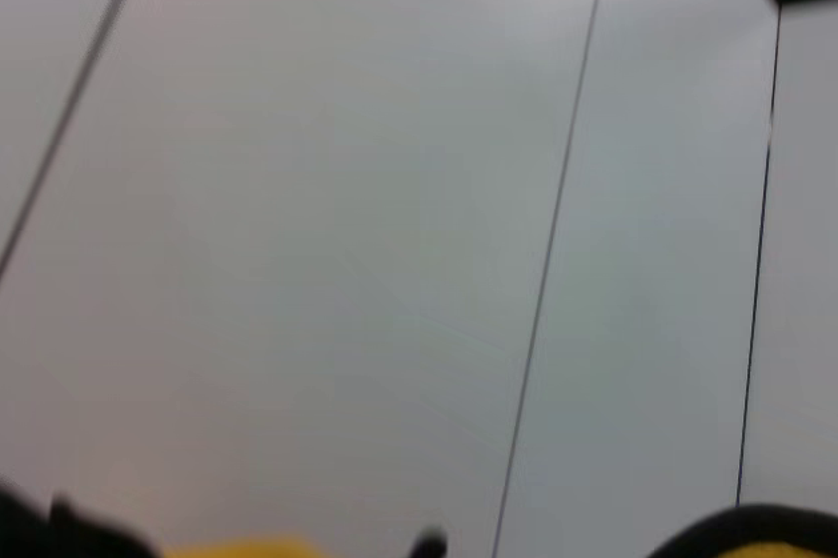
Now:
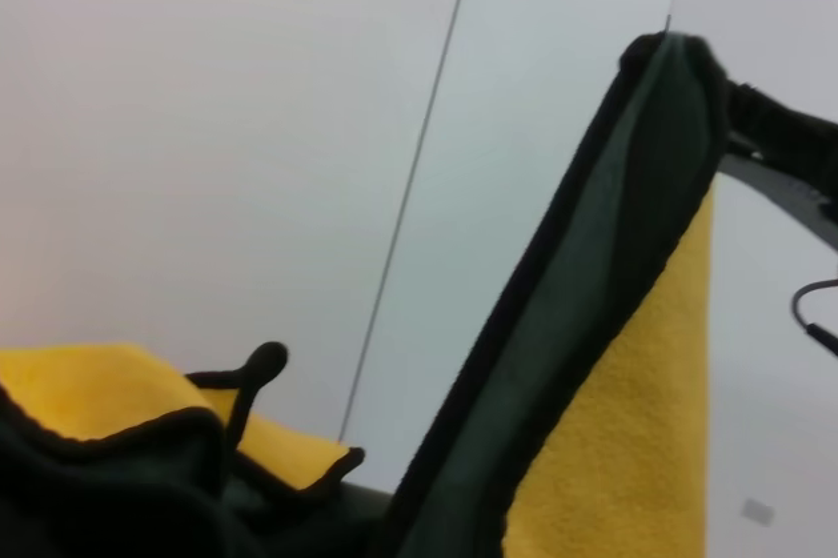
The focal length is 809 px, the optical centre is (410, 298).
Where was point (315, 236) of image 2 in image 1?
[445, 430]
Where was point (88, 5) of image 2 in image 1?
[236, 245]
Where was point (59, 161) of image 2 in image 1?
[213, 390]
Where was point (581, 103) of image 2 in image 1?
[689, 262]
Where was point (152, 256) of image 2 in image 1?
[297, 471]
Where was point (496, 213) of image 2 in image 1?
[618, 384]
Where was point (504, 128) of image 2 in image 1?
[617, 298]
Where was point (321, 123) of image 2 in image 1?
[444, 319]
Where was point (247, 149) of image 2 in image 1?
[378, 355]
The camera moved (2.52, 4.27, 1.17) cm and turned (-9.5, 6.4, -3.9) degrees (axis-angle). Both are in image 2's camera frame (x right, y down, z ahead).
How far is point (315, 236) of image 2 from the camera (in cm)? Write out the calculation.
Match in image 1: (445, 430)
Lens distortion: small
Corrected for the turn = (445, 430) rotated by (9.5, -6.4, 3.9) degrees = (350, 294)
Parallax in y = 294 - 236 = 58 px
Pixels from centre = 294 - 298 = -4 px
Depth = (focal length * move down - pixels from centre * move ahead) / parallax = (809 * 4.27 - (-4) * 1.17) / 58 = (3454.43 - (-4.68)) / 58 = 3459.11 / 58 = 59.6 cm
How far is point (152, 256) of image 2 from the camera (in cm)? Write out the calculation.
Match in image 1: (297, 471)
Lens distortion: small
Corrected for the turn = (297, 471) rotated by (9.5, -6.4, 3.9) degrees = (199, 325)
Parallax in y = 325 - 256 = 69 px
Pixels from centre = 325 - 298 = 27 px
Depth = (focal length * move down - pixels from centre * move ahead) / parallax = (809 * 4.27 - 27 * 1.17) / 69 = (3454.43 - 31.59) / 69 = 3422.84 / 69 = 49.6 cm
